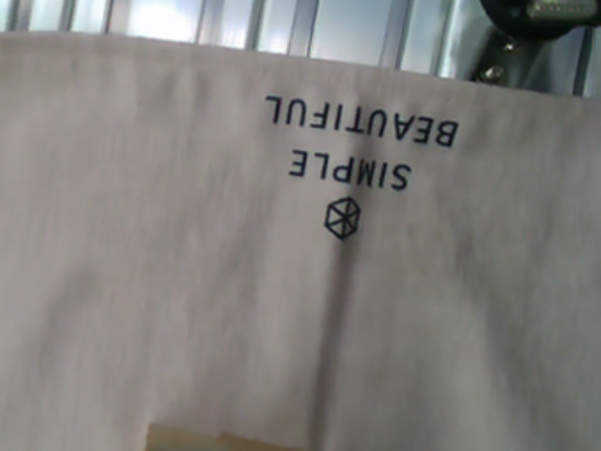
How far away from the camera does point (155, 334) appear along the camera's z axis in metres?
0.336

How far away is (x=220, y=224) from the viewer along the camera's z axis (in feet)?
1.116

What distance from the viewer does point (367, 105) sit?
34.3 centimetres

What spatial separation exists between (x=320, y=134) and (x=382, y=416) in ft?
0.406

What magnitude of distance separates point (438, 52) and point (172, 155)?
0.123m

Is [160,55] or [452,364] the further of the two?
[452,364]

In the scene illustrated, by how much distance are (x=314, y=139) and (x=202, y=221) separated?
0.058 metres

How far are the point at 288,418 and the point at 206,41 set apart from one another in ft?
0.541

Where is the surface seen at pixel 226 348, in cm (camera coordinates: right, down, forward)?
(-3.2, 5.3, 34.0)

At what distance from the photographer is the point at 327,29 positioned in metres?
0.352

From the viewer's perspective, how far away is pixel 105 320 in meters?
0.333

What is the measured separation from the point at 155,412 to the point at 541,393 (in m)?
0.167

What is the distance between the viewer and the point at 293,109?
0.341 metres

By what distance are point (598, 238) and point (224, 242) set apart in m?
0.161

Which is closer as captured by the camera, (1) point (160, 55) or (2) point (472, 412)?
(1) point (160, 55)

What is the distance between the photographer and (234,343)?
341mm

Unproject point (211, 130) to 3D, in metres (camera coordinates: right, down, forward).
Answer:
(-0.037, -0.040, 0.339)

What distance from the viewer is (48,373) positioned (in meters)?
0.329

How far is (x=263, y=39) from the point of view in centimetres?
34.8

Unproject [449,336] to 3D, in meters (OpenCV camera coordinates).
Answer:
(0.063, 0.048, 0.354)
